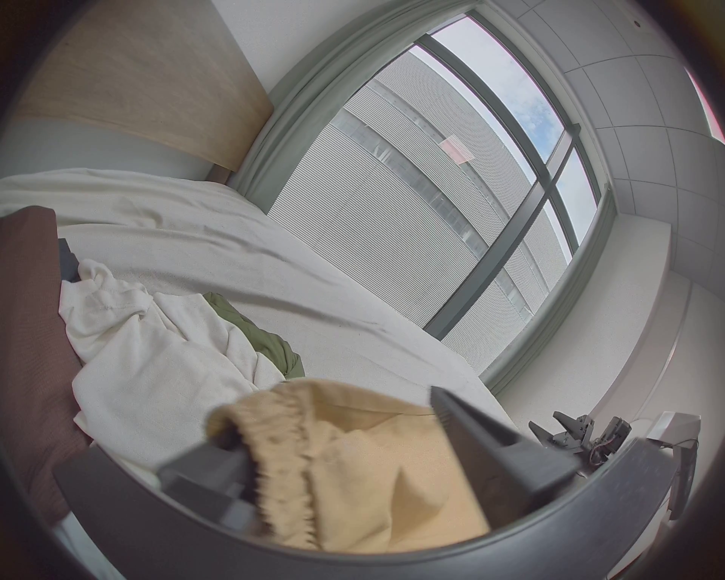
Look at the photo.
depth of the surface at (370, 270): 46.4 inches
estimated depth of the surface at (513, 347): 53.2 inches
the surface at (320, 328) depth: 15.4 inches
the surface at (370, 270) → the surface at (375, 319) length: 21.0 inches
